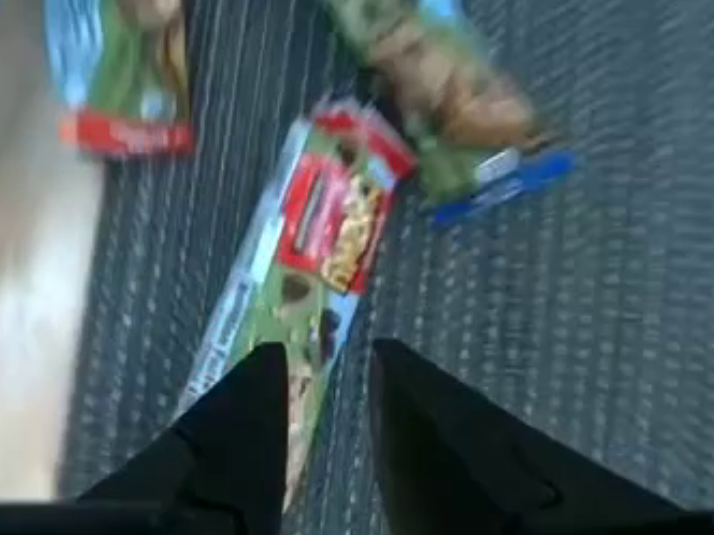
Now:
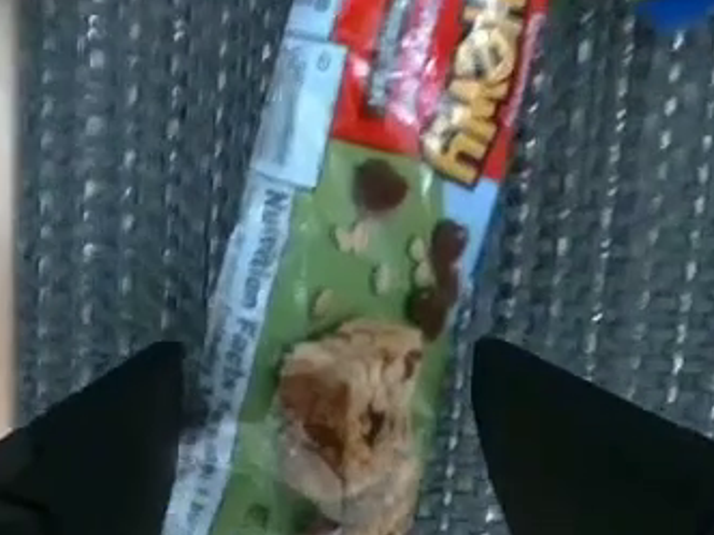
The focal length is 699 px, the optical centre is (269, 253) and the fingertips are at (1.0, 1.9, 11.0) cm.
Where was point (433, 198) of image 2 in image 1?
[323, 297]
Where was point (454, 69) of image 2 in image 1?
[339, 235]
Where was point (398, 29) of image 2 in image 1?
[312, 212]
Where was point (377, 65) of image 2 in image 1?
[300, 228]
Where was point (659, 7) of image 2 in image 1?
[439, 214]
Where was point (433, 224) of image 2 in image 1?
[322, 310]
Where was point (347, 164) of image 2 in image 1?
[280, 274]
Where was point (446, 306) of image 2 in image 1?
[326, 357]
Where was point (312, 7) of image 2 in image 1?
[272, 195]
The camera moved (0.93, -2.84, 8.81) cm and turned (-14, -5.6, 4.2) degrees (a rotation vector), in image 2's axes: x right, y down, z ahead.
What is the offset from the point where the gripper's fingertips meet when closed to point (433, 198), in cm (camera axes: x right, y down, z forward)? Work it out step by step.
Match in image 1: (323, 297)
Lens distortion: small
Without the rotation = (323, 297) rotated by (14, 5.6, -4.2) degrees = (391, 117)
Parallax in y = 117 - 198 = -81 px
Pixels from centre = 117 - 253 = -136 px
Depth = (focal length × move down - pixels from centre × move ahead) / parallax = (699 × (-2.84) - (-136) × 8.81) / (-81) = (-1985.16 - (-1198.16)) / (-81) = -787 / (-81) = 9.7 cm
Right of the camera = (x - centre x) × depth / focal length = (433 - 269) × 9.7 / 699 = 2.3 cm
Down from the camera = (y - centre y) × depth / focal length = (198 - 253) × 9.7 / 699 = -0.8 cm
Offset = (right, down, depth) - fingertips = (2.3, -0.8, 9.7) - (1.0, 1.9, 11.0) = (1.3, -2.7, -1.3) cm
Between the fingers? no
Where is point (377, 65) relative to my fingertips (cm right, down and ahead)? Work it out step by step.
Match in image 1: (300, 228)
Lens distortion: small
Without the rotation = (300, 228) rotated by (14, 5.6, -4.2) degrees = (363, 46)
Parallax in y = 46 - 65 = -19 px
Pixels from centre = 46 - 253 = -207 px
Depth = (focal length × move down - pixels from centre × move ahead) / parallax = (699 × (-2.84) - (-207) × 8.81) / (-19) = (-1985.16 - (-1823.67)) / (-19) = -161.49 / (-19) = 8.5 cm
Right of the camera = (x - centre x) × depth / focal length = (377 - 269) × 8.5 / 699 = 1.3 cm
Down from the camera = (y - centre y) × depth / focal length = (65 - 253) × 8.5 / 699 = -2.3 cm
Offset = (right, down, depth) - fingertips = (1.3, -2.3, 8.5) - (1.0, 1.9, 11.0) = (0.3, -4.2, -2.5) cm
Between the fingers? no
